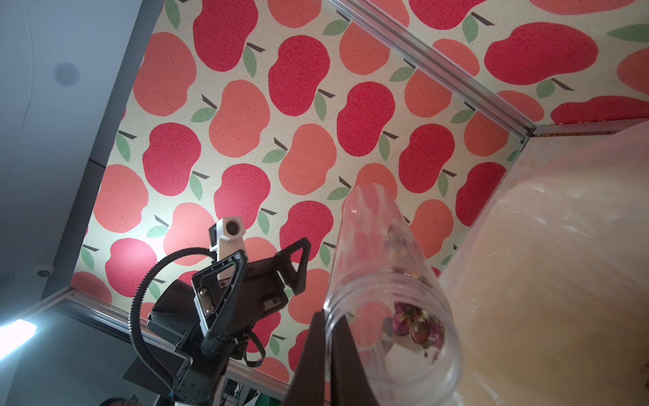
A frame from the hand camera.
> what depth is point (x=315, y=255) at
(Unit: inches)
27.0 in
> Is point (x=547, y=89) nearer the camera than point (x=268, y=337) is? Write 1 for yes and 0 for no.
1
> depth of point (x=258, y=112)
(Unit: inches)
23.4 in
> Which one is less deep in the scene, point (x=156, y=331) or point (x=155, y=187)?
Point (x=156, y=331)
> Need depth of point (x=221, y=111) from the camera. (Unit: inches)
23.2 in
> how far between point (x=315, y=255) and point (x=547, y=89)
(Unit: inches)
25.9 in
